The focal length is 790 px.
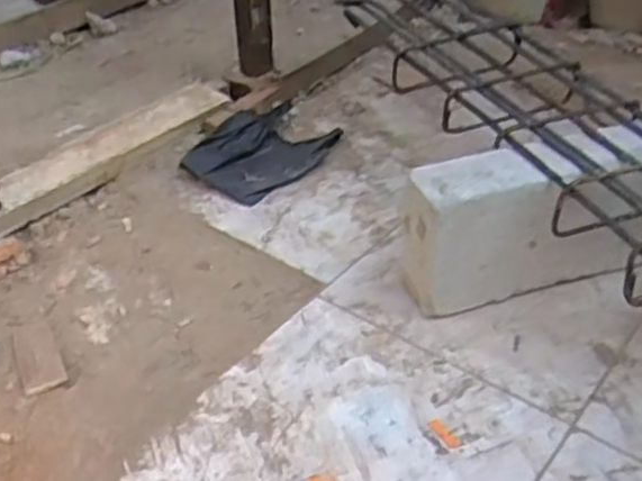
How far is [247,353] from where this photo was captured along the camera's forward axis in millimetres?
1080

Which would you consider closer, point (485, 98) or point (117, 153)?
point (485, 98)

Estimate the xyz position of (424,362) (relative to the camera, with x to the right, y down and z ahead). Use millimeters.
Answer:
(141, 166, 1071)

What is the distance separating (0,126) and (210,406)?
2.994ft

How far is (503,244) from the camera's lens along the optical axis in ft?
3.594

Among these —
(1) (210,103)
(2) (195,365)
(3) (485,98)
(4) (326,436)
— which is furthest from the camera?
(1) (210,103)

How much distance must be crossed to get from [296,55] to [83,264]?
30.29 inches

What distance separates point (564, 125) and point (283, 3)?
1.225m

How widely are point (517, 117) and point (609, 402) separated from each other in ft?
1.450

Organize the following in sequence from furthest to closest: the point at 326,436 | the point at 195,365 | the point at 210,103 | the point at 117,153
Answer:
1. the point at 210,103
2. the point at 117,153
3. the point at 195,365
4. the point at 326,436

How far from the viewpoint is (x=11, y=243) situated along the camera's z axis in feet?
4.135

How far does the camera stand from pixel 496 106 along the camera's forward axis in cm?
122.4

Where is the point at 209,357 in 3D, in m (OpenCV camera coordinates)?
(-0.152, 0.160, 1.073)

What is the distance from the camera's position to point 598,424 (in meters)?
0.990

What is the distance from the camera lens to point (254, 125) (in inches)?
59.41

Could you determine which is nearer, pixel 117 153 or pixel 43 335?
pixel 43 335

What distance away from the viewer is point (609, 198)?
1061 mm

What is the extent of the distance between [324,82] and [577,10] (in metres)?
0.823

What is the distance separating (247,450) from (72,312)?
1.208ft

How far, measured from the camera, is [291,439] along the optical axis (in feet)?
3.146

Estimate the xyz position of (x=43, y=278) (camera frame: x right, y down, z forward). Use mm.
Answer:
(-424, 58, 1198)

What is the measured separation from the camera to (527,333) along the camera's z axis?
1122 mm

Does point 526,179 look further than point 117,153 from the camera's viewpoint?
No
